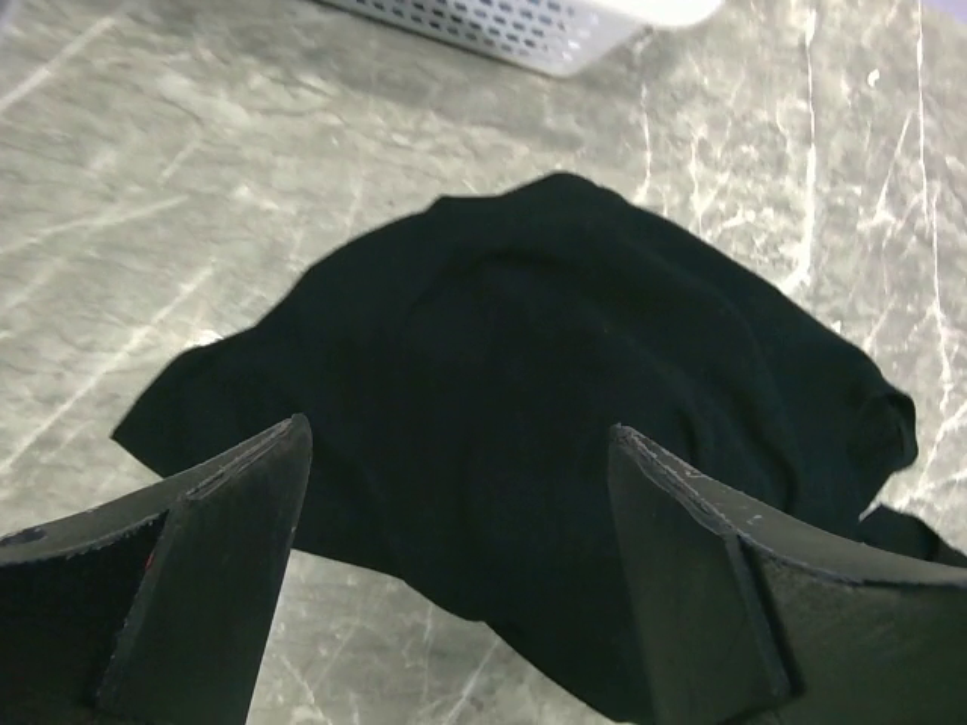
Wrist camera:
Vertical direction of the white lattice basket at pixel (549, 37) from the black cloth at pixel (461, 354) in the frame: up
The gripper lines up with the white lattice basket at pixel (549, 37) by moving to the right.
